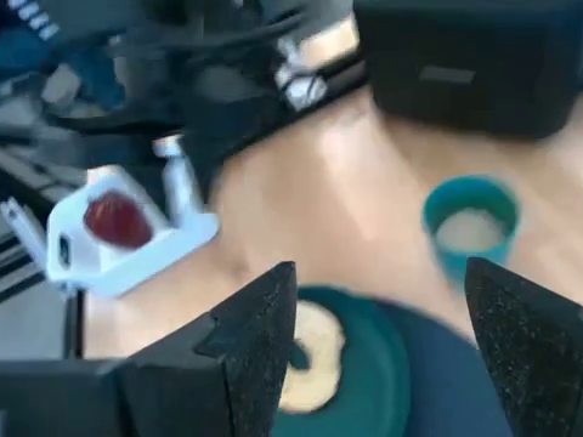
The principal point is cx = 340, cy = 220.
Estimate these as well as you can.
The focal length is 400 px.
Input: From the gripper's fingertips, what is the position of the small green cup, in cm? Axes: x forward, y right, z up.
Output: (25.0, 10.6, 4.2)
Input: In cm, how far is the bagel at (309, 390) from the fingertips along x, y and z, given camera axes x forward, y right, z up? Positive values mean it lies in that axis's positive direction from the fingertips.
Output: (25.9, -3.8, -14.3)
